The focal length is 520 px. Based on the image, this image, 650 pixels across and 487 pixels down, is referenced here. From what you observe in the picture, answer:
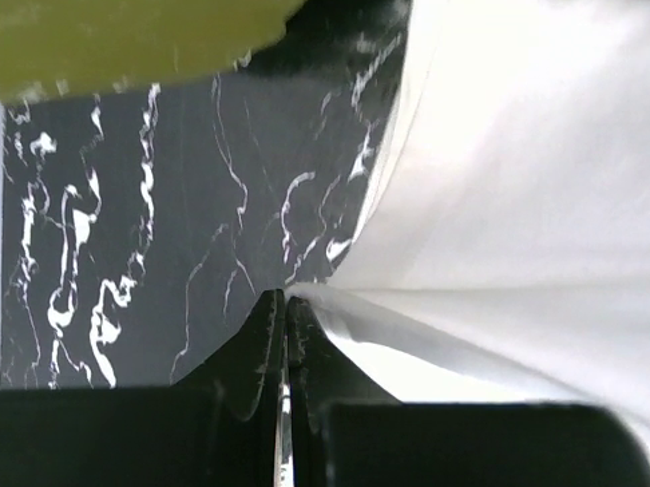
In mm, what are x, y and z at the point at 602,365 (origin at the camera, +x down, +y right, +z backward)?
(37, 83, -160)

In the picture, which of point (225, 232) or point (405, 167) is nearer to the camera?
point (405, 167)

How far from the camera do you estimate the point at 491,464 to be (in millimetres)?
33

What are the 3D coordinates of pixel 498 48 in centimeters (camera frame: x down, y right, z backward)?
(-5.4, 4.8, -14.8)

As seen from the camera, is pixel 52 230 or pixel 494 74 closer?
pixel 494 74

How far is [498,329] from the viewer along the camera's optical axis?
0.172 m

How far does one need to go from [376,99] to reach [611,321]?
10.1 cm

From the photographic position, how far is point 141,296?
270 mm

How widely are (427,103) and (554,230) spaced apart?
0.176 ft

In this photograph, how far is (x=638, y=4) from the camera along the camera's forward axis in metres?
0.137

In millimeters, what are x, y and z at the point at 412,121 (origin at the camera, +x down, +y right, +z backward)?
(-38, 27, -164)

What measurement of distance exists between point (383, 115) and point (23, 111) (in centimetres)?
21.3

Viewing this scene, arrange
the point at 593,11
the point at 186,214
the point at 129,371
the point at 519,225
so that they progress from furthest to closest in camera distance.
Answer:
the point at 129,371, the point at 186,214, the point at 519,225, the point at 593,11

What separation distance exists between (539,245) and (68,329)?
275mm

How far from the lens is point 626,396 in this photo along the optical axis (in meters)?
0.159

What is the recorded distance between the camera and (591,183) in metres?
0.151

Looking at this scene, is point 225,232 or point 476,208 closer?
point 476,208

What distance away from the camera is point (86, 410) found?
35 mm

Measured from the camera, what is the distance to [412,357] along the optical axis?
18.4 centimetres

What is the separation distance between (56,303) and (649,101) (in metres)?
0.312

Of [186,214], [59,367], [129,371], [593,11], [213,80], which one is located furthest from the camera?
[59,367]

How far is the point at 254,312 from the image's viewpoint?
0.128 metres

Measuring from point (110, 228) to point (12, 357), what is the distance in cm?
17.1
